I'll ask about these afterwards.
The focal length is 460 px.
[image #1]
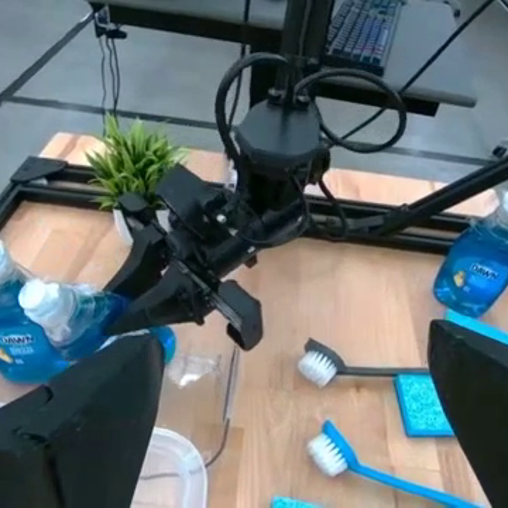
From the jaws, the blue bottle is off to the left as seen in the photo.
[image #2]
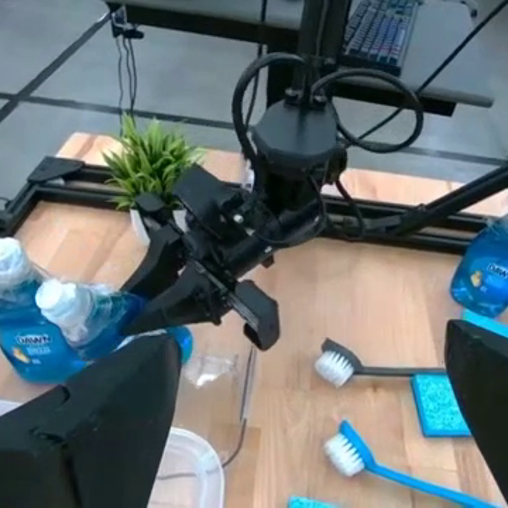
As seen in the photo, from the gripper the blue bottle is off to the left.
